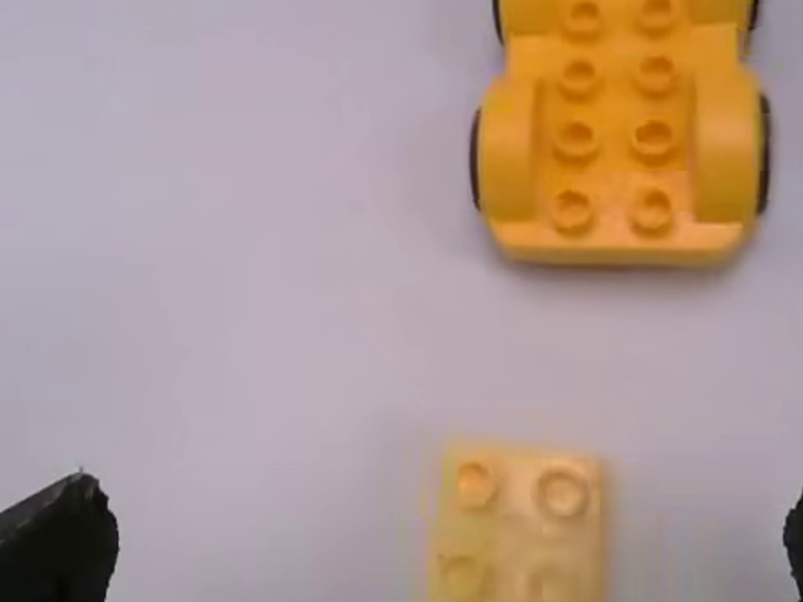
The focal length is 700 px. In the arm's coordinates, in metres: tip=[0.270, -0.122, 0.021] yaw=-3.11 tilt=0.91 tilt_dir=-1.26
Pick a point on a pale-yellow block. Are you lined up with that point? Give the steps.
Pale-yellow block: pixel (516, 590)
Spot straight below the gripper: (514, 529)
Offset right in the image ≈ 0.001 m
Offset up in the image ≈ -0.010 m
Image right, in the arm's axes = (cos(yaw), sin(yaw)) = (cos(-3.11), sin(-3.11)) = (-1.000, -0.032)
Image up, in the arm's axes = (-sin(yaw), cos(yaw)) = (0.032, -1.000)
Move = offset right × image right + offset up × image up = 0.001 × (-1.000, -0.032) + (-0.010) × (0.032, -1.000) = (-0.001, 0.010) m
New position = tip + move = (0.270, -0.122) + (-0.001, 0.010) = (0.269, -0.112) m
Distance to move = √((-0.001)² + 0.010²) = 0.010 m
Lined up (within 0.02 m)? 0.010 < 0.02, so yes
